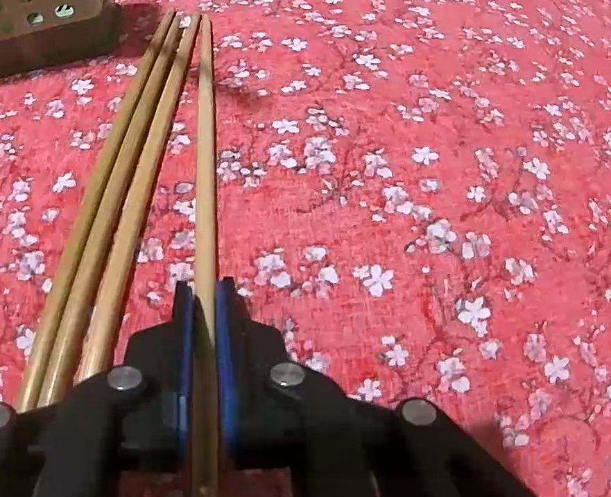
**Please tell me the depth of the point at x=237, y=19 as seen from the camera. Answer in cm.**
21.3 centimetres

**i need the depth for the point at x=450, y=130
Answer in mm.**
175 millimetres

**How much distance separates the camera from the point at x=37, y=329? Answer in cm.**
11.9 centimetres

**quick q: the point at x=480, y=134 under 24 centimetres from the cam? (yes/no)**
yes

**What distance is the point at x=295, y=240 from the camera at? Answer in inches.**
5.6 inches

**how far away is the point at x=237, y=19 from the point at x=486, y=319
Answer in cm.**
19.7 centimetres

